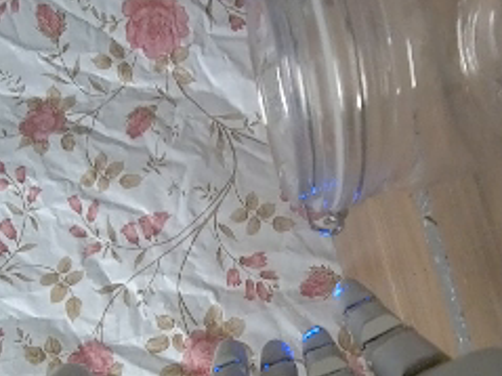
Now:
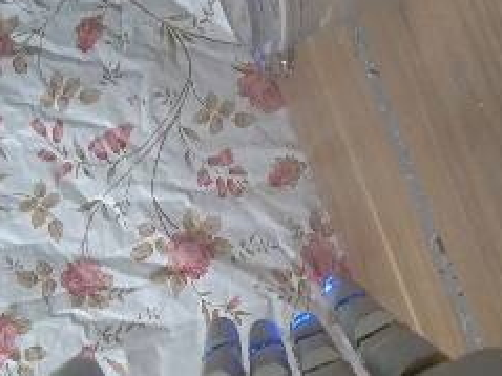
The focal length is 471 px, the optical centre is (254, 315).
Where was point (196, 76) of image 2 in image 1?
[240, 175]
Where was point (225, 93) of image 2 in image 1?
[267, 195]
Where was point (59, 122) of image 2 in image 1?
[96, 202]
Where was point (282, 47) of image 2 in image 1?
[335, 206]
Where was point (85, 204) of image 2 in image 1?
[107, 286]
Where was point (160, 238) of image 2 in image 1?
[178, 333]
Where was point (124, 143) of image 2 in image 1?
[158, 231]
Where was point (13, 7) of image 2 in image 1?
[72, 87]
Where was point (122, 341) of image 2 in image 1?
out of view
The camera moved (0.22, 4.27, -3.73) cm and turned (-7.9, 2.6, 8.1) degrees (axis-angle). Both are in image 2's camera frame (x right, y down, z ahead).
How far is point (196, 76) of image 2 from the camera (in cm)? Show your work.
Match in image 1: (240, 175)
Lens distortion: small, but non-square pixels can throw off triangulation
Depth ≈ 55.3 cm
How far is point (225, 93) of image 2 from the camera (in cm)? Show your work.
Match in image 1: (267, 195)
Lens distortion: small, but non-square pixels can throw off triangulation
Depth ≈ 55.4 cm
